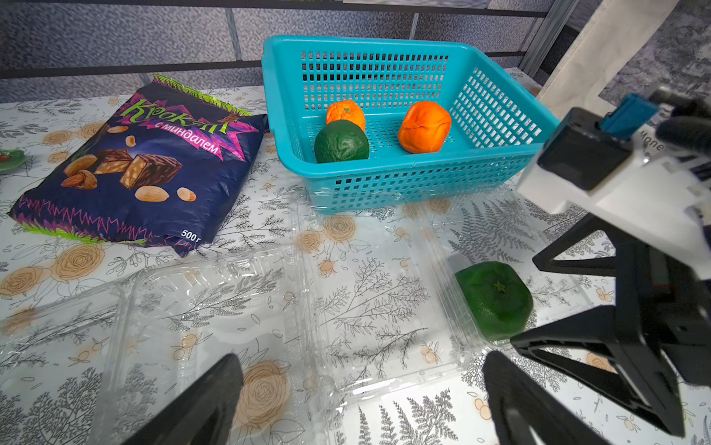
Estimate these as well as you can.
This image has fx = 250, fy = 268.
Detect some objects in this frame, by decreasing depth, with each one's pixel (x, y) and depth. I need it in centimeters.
- turquoise plastic basket: [498, 126]; 38.5 cm
- orange fruit: [347, 110]; 34.6 cm
- orange fruit: [425, 128]; 34.5 cm
- dark green fruit: [339, 140]; 29.4 cm
- clear plastic container: [384, 314]; 25.6 cm
- clear plastic container: [178, 321]; 22.7 cm
- dark green fruit: [501, 304]; 21.6 cm

